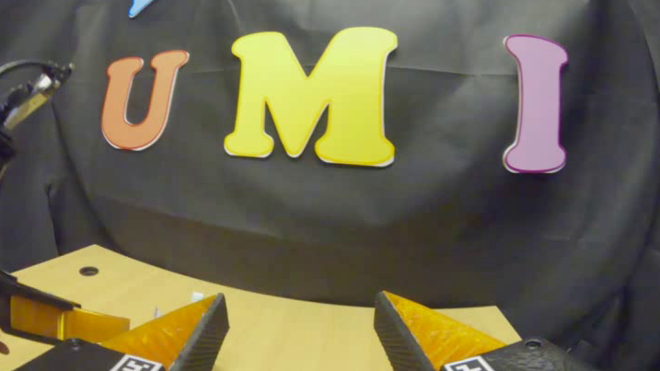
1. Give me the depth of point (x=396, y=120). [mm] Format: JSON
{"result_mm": 540}
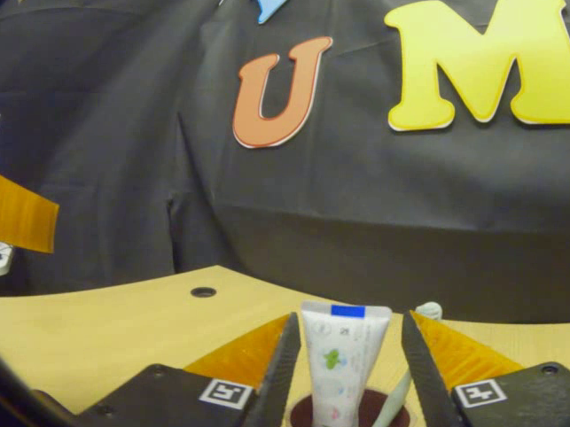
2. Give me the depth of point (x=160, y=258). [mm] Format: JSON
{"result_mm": 960}
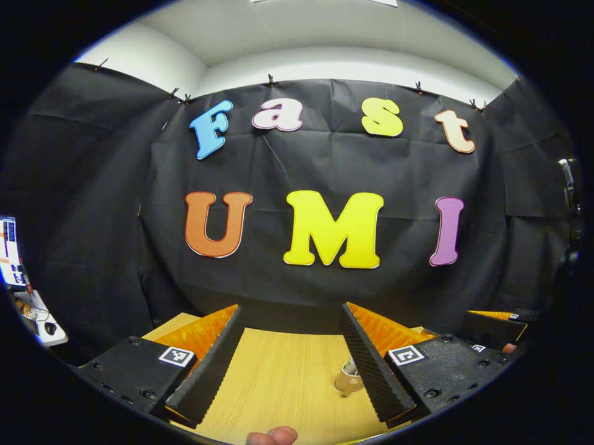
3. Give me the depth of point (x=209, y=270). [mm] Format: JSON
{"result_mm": 427}
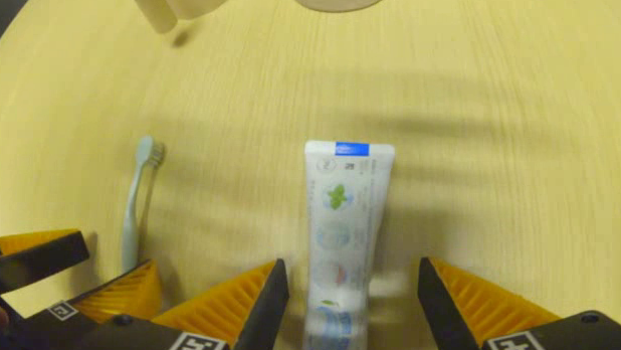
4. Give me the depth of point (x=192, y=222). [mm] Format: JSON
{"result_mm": 189}
